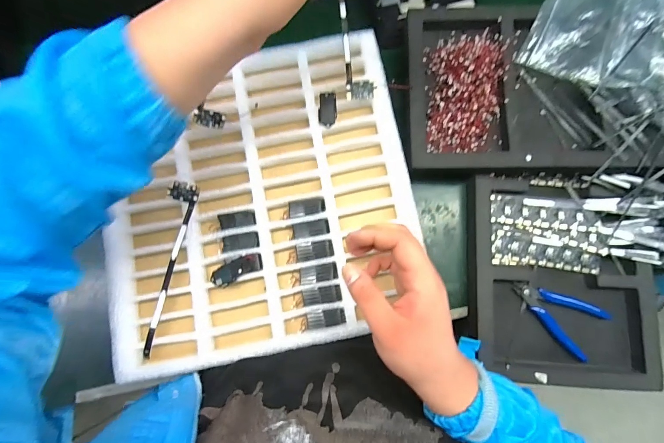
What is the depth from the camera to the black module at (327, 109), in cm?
38.7
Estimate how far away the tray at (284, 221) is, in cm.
39.0
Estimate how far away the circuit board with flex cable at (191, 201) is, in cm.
35.9
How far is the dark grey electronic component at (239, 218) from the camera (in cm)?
37.6
